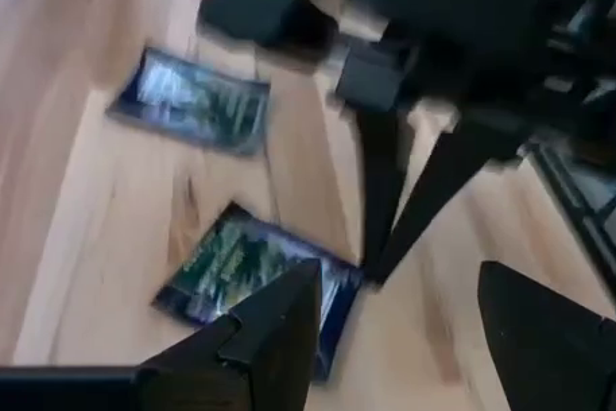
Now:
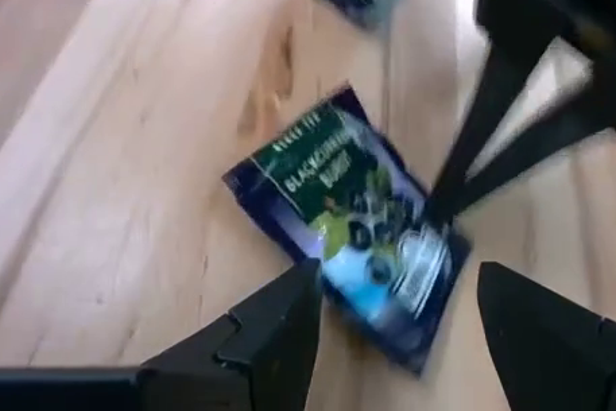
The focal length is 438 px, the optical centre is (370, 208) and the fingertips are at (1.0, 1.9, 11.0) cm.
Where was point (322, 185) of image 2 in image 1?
[222, 281]
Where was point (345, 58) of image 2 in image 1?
[236, 184]
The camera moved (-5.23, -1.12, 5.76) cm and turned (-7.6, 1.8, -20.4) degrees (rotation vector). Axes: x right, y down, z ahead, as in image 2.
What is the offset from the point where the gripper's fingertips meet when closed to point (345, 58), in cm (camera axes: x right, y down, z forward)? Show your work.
Match in image 1: (236, 184)
Lens distortion: small
Corrected for the turn = (236, 184) rotated by (7.6, -1.8, 20.4) degrees = (246, 76)
Disparity in x = 246 − 345 = -99 px
Pixels from centre = 246 − 370 = -124 px
Depth = (focal length × move right − pixels from centre × move ahead) ÷ disparity = (438 × (-5.23) − (-124) × 5.76) ÷ (-99) = (-2290.74 − (-714.24)) ÷ (-99) = -1576.5 ÷ (-99) = 15.9 cm
Right of the camera = (x − centre x) × depth ÷ focal length = (345 − 370) × 15.9 ÷ 438 = -0.9 cm
Down from the camera = (y − centre y) × depth ÷ focal length = (58 − 208) × 15.9 ÷ 438 = -5.4 cm
Offset = (right, down, depth) − fingertips = (-0.9, -5.4, 15.9) − (1.0, 1.9, 11.0) = (-1.9, -7.3, 4.9) cm
Is that point where the fingertips would close? no
